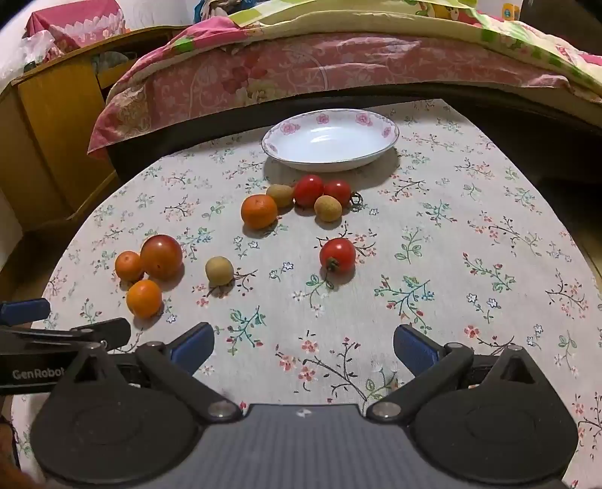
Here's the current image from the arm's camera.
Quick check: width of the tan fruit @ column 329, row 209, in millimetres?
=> about 27mm
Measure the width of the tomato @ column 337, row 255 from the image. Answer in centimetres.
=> about 2.9cm
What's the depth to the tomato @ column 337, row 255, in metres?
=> about 0.216m
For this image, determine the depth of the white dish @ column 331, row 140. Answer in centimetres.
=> about 38.2cm
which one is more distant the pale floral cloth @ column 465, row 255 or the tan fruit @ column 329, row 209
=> the tan fruit
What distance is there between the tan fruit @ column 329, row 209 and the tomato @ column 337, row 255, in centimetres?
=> about 6.4cm
